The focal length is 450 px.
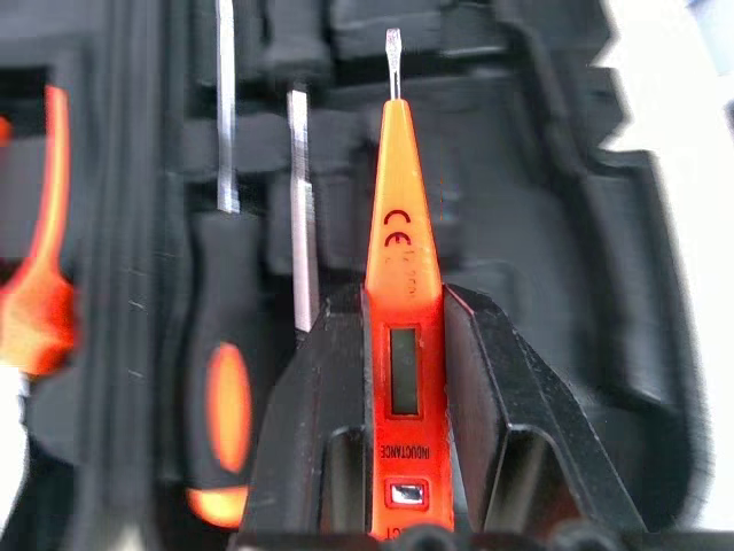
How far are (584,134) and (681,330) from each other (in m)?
0.058

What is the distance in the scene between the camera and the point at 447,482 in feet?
0.278

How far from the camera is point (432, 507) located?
0.275 ft

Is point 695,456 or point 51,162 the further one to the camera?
point 51,162

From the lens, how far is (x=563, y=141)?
0.433ft

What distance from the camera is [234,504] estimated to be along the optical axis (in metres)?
0.108

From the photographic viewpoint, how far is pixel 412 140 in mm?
101

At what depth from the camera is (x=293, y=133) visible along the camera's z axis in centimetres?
13.7

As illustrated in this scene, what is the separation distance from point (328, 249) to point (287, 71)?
0.061m

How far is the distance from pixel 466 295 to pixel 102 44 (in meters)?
0.142

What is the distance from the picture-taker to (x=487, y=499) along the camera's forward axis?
65 mm

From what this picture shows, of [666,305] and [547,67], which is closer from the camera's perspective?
[666,305]

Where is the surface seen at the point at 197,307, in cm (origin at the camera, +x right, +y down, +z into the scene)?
(-4.5, 0.8, 12.1)

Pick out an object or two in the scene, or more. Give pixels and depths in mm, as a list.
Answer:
- case [552,229]: 137 mm

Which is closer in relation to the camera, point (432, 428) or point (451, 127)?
point (432, 428)

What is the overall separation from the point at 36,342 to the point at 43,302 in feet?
0.035

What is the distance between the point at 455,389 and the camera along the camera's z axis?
0.081 m

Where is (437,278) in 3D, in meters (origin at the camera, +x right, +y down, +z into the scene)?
(0.015, 0.000, 0.093)
